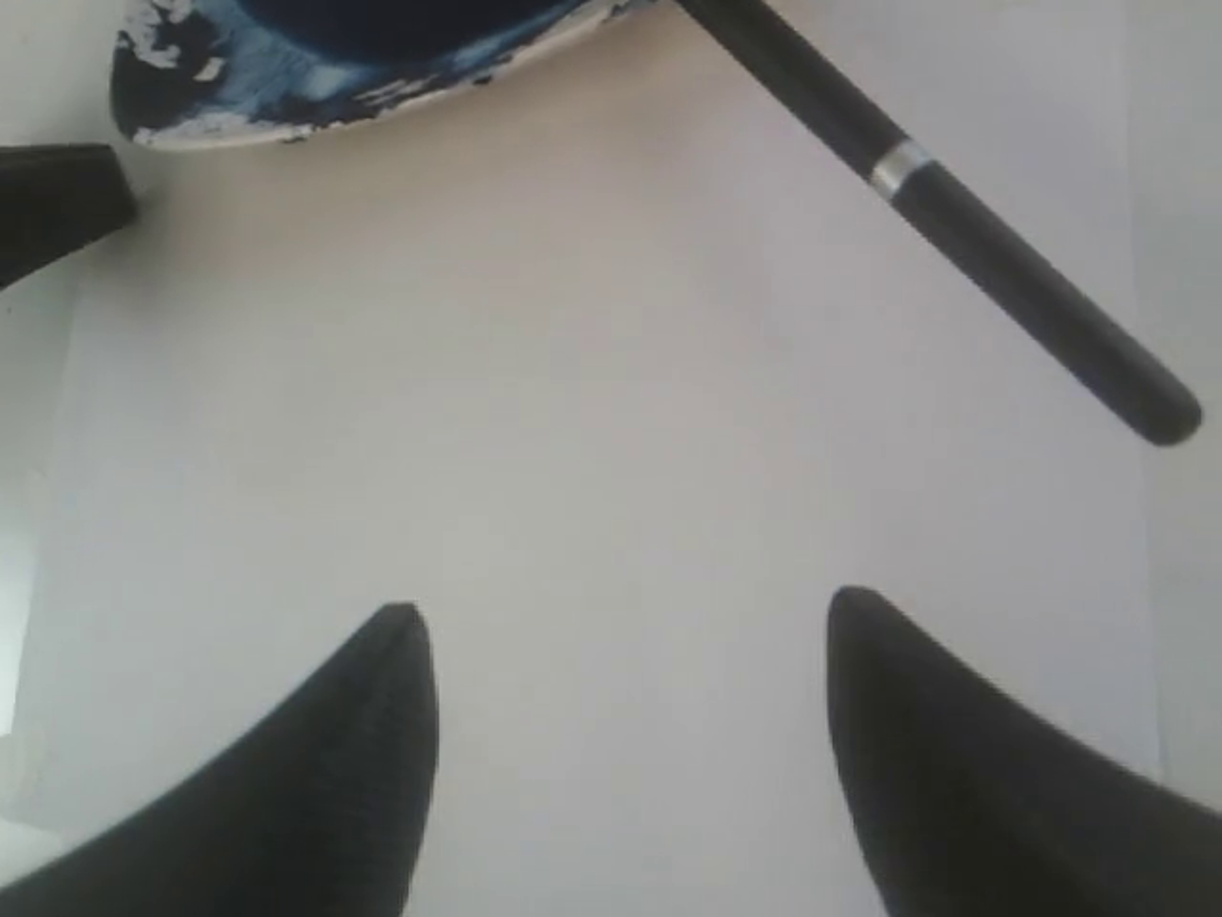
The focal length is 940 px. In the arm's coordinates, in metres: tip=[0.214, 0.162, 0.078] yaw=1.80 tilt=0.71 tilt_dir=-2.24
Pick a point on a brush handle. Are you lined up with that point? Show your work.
Brush handle: at (1127, 377)
Spot straight below the gripper: (788, 653)
Error right in the image ~ 0.060 m
Error up in the image ~ 0.041 m
Image right, in the arm's axes = (cos(yaw), sin(yaw)) = (cos(1.80), sin(1.80)) = (-0.227, 0.974)
Image up, in the arm's axes = (-sin(yaw), cos(yaw)) = (-0.974, -0.227)
Move = error right * image right + error up * image up = 0.060 * (-0.227, 0.974) + 0.041 * (-0.974, -0.227) = (-0.054, 0.049) m
Goal = tip + move = (0.214, 0.162) + (-0.054, 0.049) = (0.160, 0.211) m
Length of the move = sqrt((-0.054)**2 + 0.049**2) = 0.073 m
Lined up (within 0.02 m)? 0.073 >= 0.02, so no
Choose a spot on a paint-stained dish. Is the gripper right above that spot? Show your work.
Paint-stained dish: at (210, 75)
Spot straight below the gripper: (788, 653)
Error right in the image ~ -0.162 m
Error up in the image ~ 0.155 m
Image right, in the arm's axes = (cos(yaw), sin(yaw)) = (cos(1.80), sin(1.80)) = (-0.227, 0.974)
Image up, in the arm's axes = (-sin(yaw), cos(yaw)) = (-0.974, -0.227)
Move = error right * image right + error up * image up = -0.162 * (-0.227, 0.974) + 0.155 * (-0.974, -0.227) = (-0.114, -0.193) m
Goal = tip + move = (0.214, 0.162) + (-0.114, -0.193) = (0.100, -0.031) m
Length of the move = sqrt((-0.114)**2 + (-0.193)**2) = 0.224 m
Lined up (within 0.02 m)? 0.224 >= 0.02, so no
